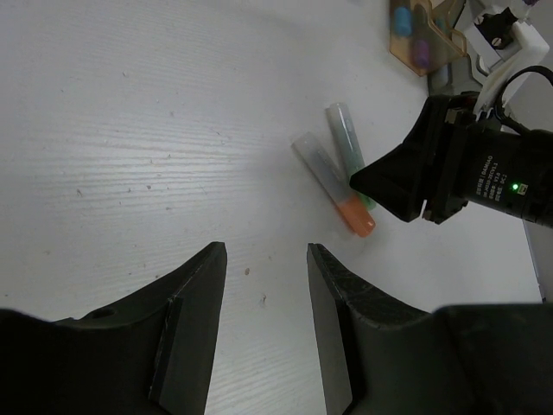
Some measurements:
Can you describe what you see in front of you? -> I see a pale tabletop with two slim marker-like sticks lying side by side, one with an orange end and one with a green end. Another black robotic gripper reaches in from the right, close to them. A brownish container holding blue and purple items is in the top right corner, and my own black fingers are at the bottom.
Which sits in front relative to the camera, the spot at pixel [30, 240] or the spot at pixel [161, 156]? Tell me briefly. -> The spot at pixel [30, 240], it seems.
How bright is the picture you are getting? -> Rather dim, with muted, greyish light
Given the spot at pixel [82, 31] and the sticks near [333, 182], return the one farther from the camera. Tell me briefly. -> The sticks near [333, 182] is farther.
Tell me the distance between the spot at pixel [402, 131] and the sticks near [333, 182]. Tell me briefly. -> About 15.9 cm, straight-line.
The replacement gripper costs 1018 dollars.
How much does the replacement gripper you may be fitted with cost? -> The replacement gripper costs 1018 dollars.
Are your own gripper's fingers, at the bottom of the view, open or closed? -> Open, with a gap between them
